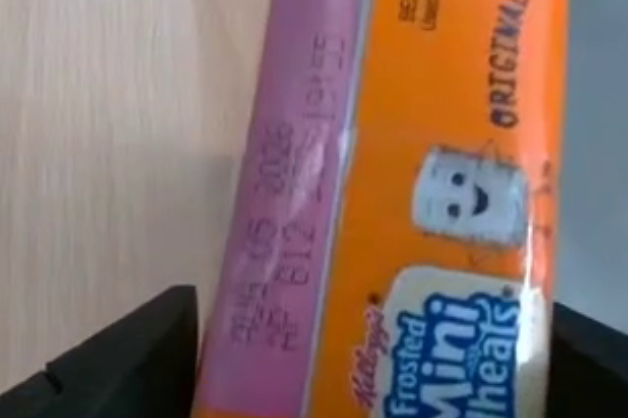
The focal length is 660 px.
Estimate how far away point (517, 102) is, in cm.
8.4
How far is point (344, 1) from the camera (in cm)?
8.8
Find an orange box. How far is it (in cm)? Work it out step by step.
Location: (399, 238)
Edges: (234, 202), (552, 245)
Size in pixels = √((552 - 234)² + (245 - 202)²) = 321 px
Real size ≈ 4.0 cm
Depth = focal length · real size / size in pixels = 660 · 4.0 / 321 = 8.2 cm
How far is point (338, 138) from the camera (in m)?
0.08
